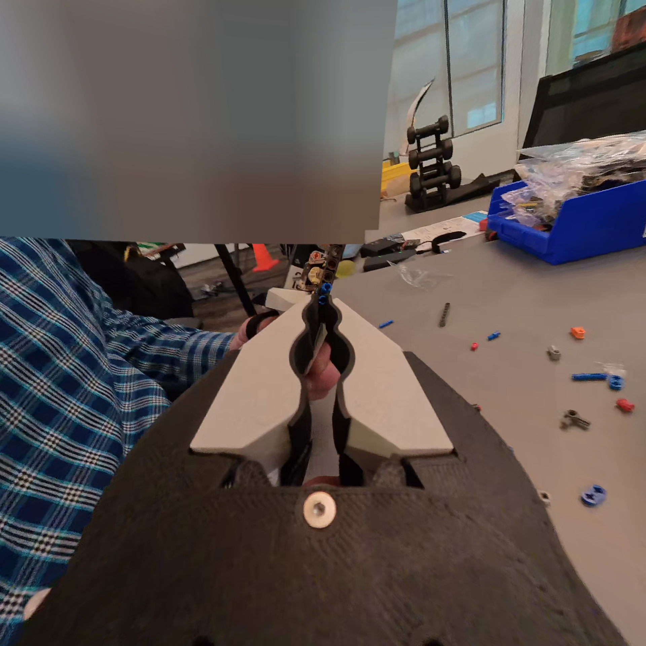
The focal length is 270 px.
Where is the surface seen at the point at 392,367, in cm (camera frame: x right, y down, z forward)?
(2.2, 1.4, 8.7)

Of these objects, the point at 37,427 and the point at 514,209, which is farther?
the point at 514,209

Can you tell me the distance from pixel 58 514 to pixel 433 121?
552.5 centimetres

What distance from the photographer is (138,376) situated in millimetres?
256

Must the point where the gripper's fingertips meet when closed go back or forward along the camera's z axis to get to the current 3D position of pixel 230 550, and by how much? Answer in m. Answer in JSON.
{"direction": "back", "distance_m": 0.108}

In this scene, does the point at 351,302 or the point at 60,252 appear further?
the point at 351,302

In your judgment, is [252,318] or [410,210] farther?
[410,210]

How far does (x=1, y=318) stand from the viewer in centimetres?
15.5

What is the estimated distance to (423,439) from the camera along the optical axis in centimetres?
6.6

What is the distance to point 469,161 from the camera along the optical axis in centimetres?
434.5

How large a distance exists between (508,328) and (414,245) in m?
0.45

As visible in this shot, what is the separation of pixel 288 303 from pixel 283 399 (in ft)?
0.33

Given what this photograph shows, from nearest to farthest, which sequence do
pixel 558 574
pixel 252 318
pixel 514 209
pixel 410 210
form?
pixel 558 574 → pixel 252 318 → pixel 514 209 → pixel 410 210

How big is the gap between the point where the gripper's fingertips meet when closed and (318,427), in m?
0.19

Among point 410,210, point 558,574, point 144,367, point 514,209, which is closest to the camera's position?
point 558,574

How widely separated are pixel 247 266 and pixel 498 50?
15.224ft

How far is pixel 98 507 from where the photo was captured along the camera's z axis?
0.174 feet

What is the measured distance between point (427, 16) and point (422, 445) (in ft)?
18.50

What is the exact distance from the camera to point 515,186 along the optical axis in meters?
0.55

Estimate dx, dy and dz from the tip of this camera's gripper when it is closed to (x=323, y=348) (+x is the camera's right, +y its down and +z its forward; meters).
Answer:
(0.000, 0.036, 0.068)

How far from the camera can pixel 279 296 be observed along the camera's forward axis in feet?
0.60

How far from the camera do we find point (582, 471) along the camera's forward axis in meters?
0.19

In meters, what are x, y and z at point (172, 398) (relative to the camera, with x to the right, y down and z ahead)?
(-0.178, 0.089, 0.320)

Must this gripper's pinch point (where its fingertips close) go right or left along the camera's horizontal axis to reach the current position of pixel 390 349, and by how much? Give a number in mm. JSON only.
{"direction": "right", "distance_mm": 23}

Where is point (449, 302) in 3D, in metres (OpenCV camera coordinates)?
(0.201, -0.032, 0.431)

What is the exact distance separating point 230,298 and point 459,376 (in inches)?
123.26

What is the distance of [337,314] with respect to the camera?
116 mm
